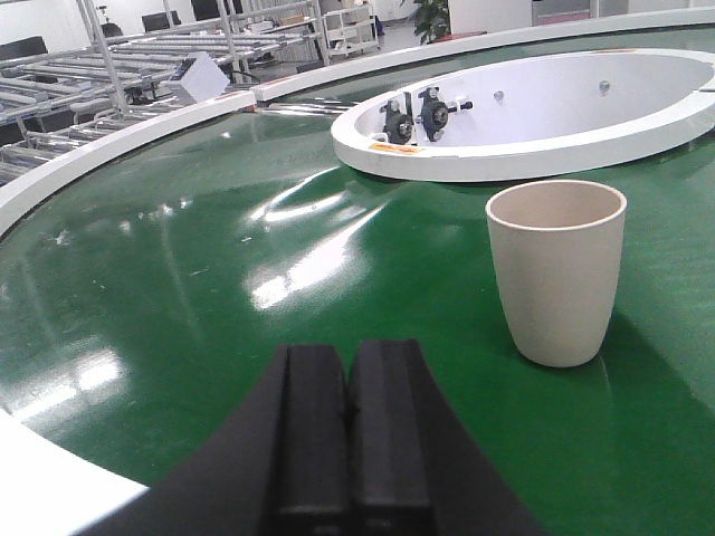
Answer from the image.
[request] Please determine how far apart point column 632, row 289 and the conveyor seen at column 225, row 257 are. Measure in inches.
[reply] 15.2 inches.
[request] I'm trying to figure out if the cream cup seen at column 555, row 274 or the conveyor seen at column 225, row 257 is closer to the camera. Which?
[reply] The cream cup.
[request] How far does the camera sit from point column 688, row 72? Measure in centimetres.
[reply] 87.5 centimetres.
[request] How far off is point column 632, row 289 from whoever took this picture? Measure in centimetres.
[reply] 40.7 centimetres.
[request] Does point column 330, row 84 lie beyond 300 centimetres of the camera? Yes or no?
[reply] No.
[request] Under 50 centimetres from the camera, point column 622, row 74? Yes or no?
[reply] No.
